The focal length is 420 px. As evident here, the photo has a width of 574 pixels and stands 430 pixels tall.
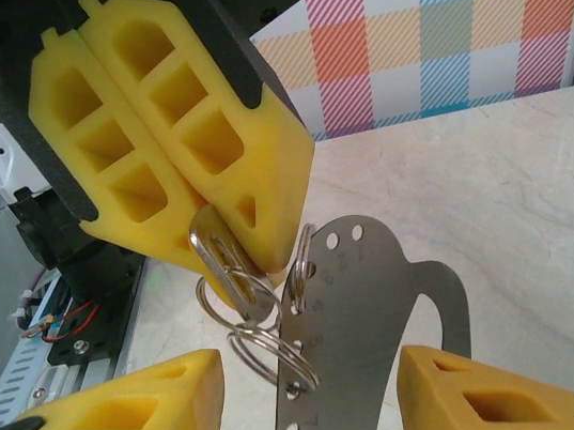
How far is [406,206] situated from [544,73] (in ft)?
1.50

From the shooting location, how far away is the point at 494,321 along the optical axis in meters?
0.35

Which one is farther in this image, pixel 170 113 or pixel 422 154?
pixel 422 154

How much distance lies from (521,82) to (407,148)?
299 millimetres

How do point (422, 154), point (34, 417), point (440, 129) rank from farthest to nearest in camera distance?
point (440, 129) > point (422, 154) > point (34, 417)

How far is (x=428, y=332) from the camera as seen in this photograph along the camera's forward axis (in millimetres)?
359

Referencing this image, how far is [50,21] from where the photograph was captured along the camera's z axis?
88mm

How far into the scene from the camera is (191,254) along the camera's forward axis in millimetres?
91

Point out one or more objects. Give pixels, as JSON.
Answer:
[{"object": "keyring", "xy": [215, 248]}, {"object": "perforated metal plate", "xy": [340, 319]}]

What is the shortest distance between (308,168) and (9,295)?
0.55m

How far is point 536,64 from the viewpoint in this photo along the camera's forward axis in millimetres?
717

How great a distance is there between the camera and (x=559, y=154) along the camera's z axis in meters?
0.53

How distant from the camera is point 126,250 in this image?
48.4 cm

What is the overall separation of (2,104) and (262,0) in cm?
7.7

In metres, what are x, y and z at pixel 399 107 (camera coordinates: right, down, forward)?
(0.200, -0.191, 0.737)

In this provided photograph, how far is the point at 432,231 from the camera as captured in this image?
46.1cm

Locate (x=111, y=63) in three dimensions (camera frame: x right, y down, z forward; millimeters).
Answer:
(-35, -30, 85)

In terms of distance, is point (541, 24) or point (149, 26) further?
point (541, 24)
